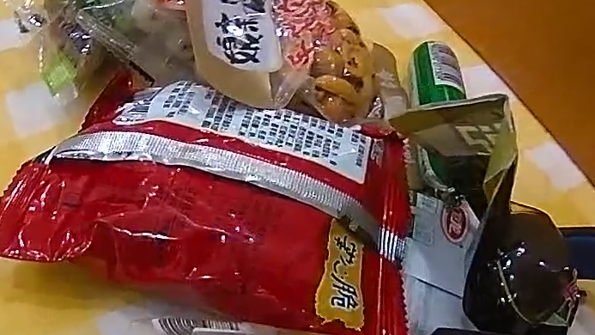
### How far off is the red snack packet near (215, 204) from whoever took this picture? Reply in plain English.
The range from the camera to the red snack packet near (215, 204) is 0.172m.

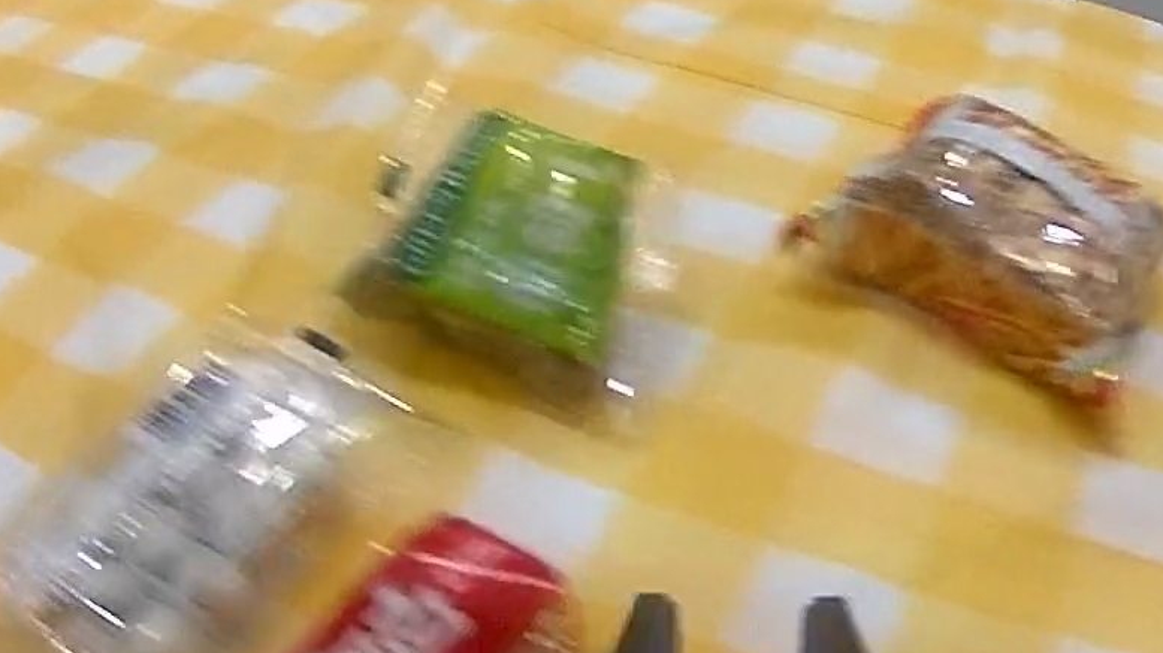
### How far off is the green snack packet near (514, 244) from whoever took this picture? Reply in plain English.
The range from the camera to the green snack packet near (514, 244) is 0.240m.

